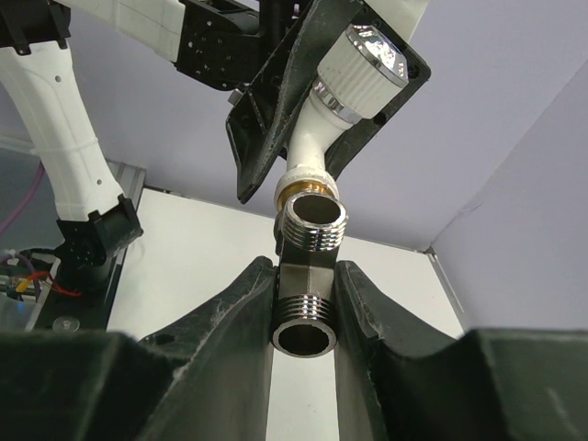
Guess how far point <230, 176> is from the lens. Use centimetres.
84.2

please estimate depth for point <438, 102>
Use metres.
0.764

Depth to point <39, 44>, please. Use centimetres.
40.2

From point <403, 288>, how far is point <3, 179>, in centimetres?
78.5

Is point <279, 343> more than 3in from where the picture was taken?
Yep.

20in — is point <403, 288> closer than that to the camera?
Nope.

